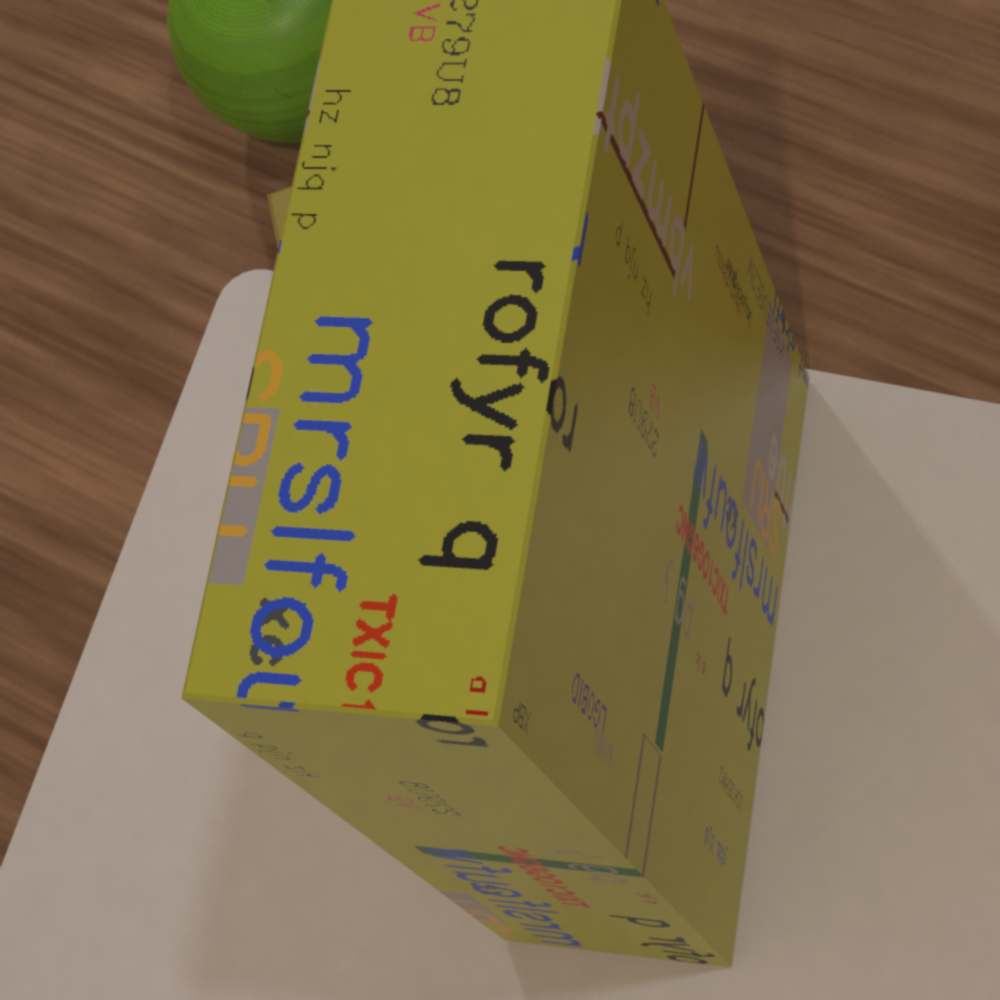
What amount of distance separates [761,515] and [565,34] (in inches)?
6.87

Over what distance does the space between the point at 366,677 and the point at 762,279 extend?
0.20 metres

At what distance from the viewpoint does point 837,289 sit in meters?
0.64

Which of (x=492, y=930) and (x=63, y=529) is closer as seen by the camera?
(x=492, y=930)

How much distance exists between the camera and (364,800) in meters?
0.47

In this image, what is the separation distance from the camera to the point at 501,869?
509mm

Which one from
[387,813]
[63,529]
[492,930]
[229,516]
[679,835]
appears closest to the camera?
[229,516]

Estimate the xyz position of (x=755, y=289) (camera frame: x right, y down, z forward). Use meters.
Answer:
(0.059, -0.049, 0.560)

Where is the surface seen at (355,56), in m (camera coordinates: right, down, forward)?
(-0.027, -0.083, 0.450)

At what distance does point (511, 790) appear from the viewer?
43.7 centimetres

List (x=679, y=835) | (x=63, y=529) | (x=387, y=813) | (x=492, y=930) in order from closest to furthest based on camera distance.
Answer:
(x=387, y=813) < (x=679, y=835) < (x=492, y=930) < (x=63, y=529)

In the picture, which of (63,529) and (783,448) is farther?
(63,529)

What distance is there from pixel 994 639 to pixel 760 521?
6.6 centimetres

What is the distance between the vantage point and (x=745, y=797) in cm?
58.1

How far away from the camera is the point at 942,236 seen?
2.087 ft

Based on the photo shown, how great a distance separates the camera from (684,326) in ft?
1.63

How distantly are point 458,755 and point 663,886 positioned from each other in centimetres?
10.6

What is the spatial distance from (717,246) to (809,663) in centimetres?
12.7

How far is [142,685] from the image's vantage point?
2.129 feet

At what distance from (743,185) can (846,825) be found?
182 mm

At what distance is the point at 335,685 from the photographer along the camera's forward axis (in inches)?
15.90

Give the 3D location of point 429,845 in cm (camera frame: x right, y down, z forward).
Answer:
(-1.5, 7.1, 49.7)
